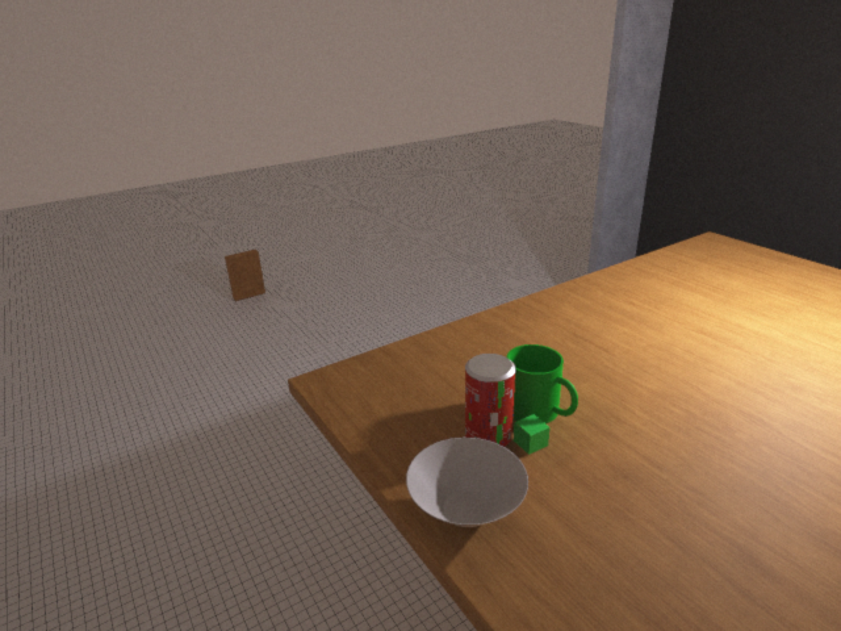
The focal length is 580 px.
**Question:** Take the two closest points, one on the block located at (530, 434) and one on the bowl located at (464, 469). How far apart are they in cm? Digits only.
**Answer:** 6.4

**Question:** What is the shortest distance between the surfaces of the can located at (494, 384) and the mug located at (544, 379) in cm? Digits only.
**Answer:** 2.3

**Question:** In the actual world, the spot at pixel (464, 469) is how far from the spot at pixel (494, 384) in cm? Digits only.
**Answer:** 11.5

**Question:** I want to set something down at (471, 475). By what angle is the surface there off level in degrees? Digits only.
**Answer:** 49

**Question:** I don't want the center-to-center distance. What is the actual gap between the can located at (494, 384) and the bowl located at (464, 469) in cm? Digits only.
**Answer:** 3.6

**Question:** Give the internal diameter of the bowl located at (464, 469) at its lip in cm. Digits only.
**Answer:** 14.1

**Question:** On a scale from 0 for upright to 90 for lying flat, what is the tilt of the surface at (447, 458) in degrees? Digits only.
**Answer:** 40

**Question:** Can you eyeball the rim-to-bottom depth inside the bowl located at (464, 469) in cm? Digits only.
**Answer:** 5.0

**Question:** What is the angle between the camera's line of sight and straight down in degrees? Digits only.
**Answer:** 62

